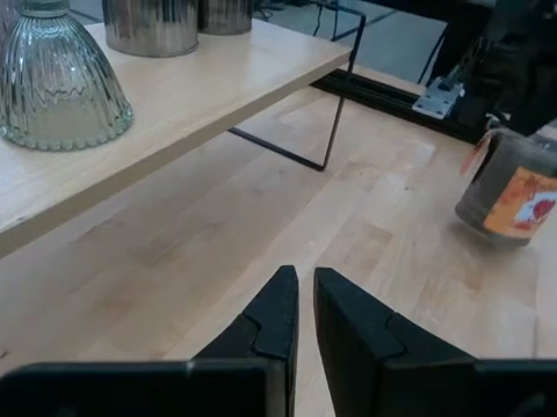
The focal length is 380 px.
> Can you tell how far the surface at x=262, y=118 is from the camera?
about 55.3 centimeters
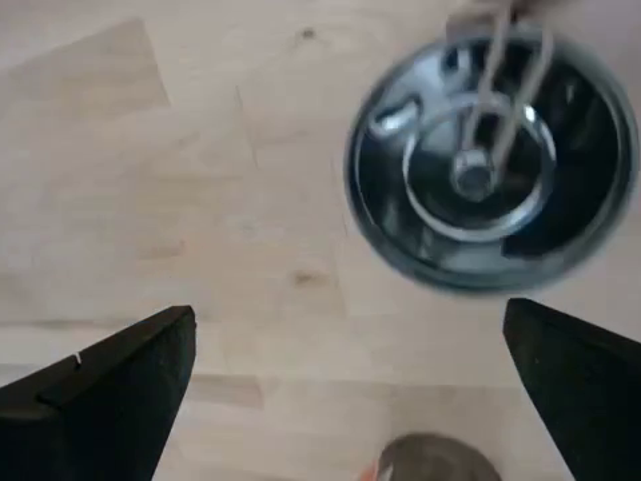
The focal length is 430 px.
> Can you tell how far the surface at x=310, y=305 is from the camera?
about 26.4 centimeters
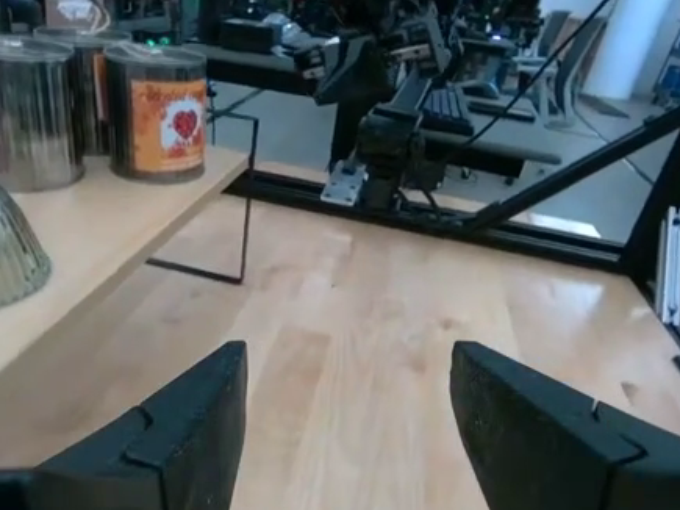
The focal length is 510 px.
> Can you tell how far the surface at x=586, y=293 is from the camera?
about 65.8 centimeters
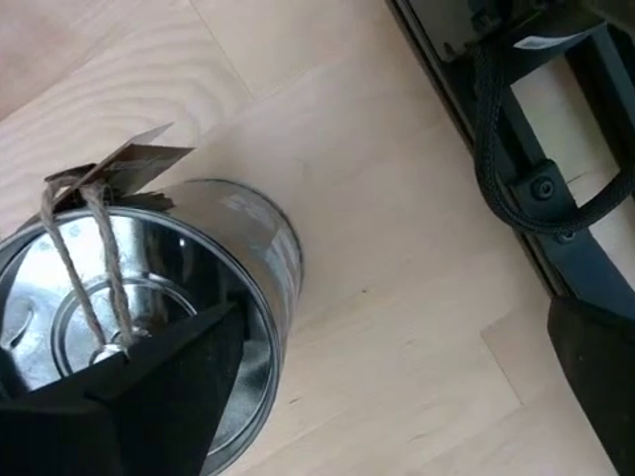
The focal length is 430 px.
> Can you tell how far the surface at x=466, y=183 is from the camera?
about 18.2 centimeters
